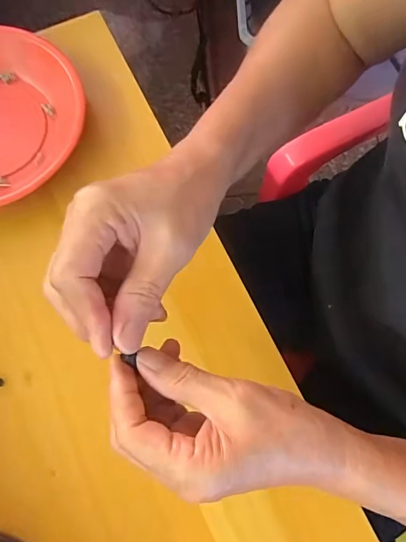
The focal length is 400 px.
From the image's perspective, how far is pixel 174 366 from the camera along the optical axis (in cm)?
22.6

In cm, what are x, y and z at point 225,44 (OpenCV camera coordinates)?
(4.9, -37.9, 72.9)

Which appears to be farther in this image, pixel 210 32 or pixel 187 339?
pixel 210 32

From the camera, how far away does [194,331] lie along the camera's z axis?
0.367 meters

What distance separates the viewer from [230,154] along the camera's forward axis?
0.260 meters

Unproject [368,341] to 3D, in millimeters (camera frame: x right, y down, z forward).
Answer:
(158, 69, 358)

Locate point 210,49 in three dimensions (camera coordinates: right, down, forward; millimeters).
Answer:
(24, -370, 731)

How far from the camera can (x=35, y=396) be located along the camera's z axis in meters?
0.342

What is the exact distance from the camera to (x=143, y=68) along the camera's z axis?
1.132 meters

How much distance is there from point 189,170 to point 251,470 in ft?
0.555

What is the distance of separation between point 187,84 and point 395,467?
1071mm

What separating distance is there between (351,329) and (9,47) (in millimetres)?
438

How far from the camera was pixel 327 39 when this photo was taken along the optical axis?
301 mm

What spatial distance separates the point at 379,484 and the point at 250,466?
78 millimetres

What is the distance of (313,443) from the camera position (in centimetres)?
20.4

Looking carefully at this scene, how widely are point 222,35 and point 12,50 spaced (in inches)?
15.71

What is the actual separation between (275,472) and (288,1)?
0.329 meters

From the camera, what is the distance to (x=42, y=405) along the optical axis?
1.117 feet

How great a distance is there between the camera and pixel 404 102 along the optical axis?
208 mm
